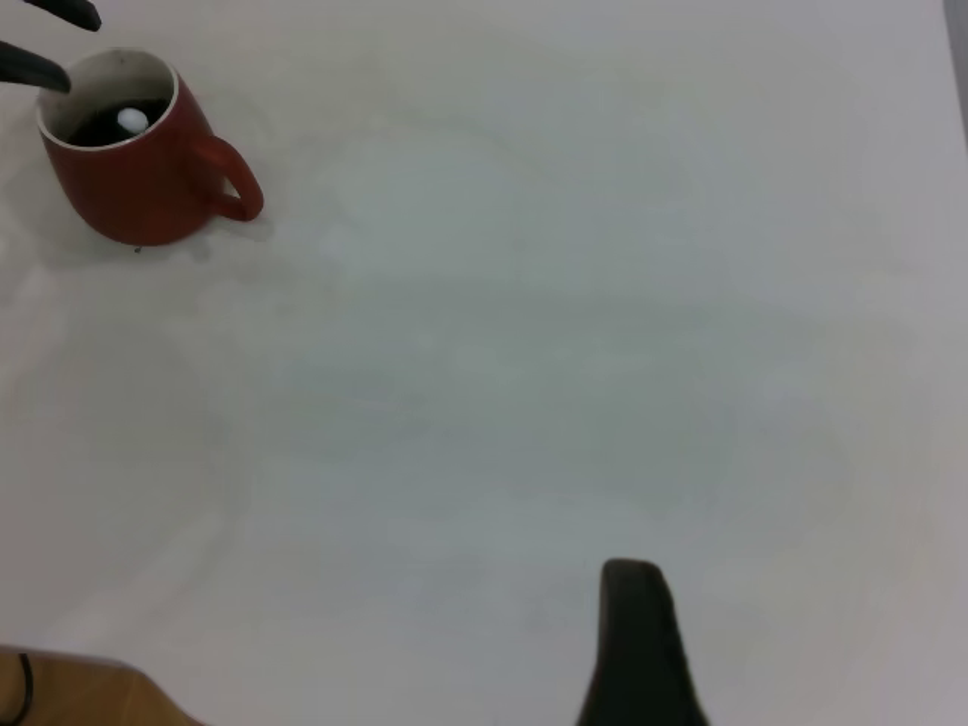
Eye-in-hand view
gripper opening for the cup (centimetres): 9.8
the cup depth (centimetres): 53.0
